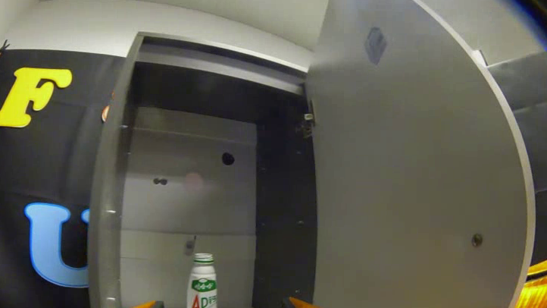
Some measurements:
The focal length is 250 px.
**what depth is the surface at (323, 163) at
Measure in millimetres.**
425 millimeters

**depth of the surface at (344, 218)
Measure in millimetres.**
354 millimeters

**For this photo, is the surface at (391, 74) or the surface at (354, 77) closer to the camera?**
the surface at (391, 74)

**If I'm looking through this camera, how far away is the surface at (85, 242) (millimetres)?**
481 millimeters

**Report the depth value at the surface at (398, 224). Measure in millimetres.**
266 millimeters

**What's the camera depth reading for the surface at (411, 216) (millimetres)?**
254 millimeters

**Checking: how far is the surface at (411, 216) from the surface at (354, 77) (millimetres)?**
256 millimeters

